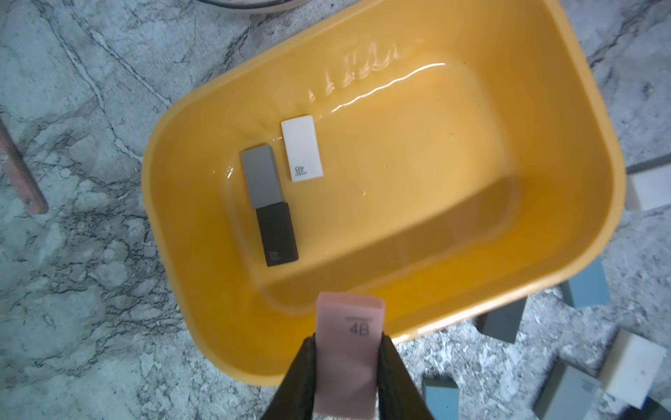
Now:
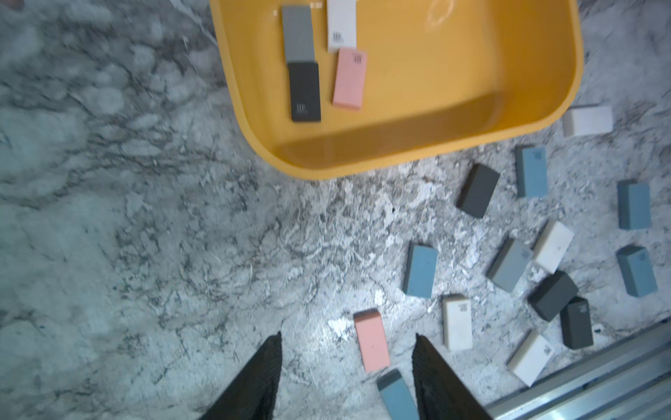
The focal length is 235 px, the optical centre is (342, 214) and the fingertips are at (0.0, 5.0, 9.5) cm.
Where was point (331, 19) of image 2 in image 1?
[290, 155]
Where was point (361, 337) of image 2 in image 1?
out of view
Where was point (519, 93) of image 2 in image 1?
[539, 185]
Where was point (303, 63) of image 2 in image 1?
[270, 206]
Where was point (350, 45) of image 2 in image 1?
[316, 175]
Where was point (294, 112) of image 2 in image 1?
[268, 259]
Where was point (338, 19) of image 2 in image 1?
[298, 153]
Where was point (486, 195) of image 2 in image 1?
[515, 314]
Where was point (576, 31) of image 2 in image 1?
[605, 127]
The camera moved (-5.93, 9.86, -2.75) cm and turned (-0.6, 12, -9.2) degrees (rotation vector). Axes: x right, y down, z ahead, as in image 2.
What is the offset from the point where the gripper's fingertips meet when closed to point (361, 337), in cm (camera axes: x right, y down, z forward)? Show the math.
In image 1: out of view, so can't triangulate
Depth by eye ≈ 20.9 cm
Right of the camera ≈ 1.7 cm
Down from the camera ≈ 10.3 cm
From the fingertips = (right, down, depth) - fingertips = (1.7, 10.3, 20.9) - (0.0, 5.0, 9.5) = (1.7, 5.3, 11.4) cm
Would the fingertips close on that exact spot? no
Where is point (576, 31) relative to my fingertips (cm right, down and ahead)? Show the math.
In image 1: (605, 127)
Lens distortion: small
Without the rotation = (605, 127) rotated by (0.6, -12, 9.2) degrees = (523, 172)
Parallax in y = 172 - 31 = 141 px
Pixels from centre = 172 - 214 = -42 px
Depth = (focal length · move down - pixels from centre · move ahead) / parallax = (235 · 9.86 - (-42) · (-2.75)) / 141 = (2317.1 - 115.5) / 141 = 2201.6 / 141 = 15.6 cm
Right of the camera ≈ 15.6 cm
Down from the camera ≈ -11.5 cm
From the fingertips = (right, down, depth) - fingertips = (15.6, -11.5, 15.6) - (0.0, 5.0, 9.5) = (15.6, -16.5, 6.1) cm
Would the fingertips close on that exact spot? no
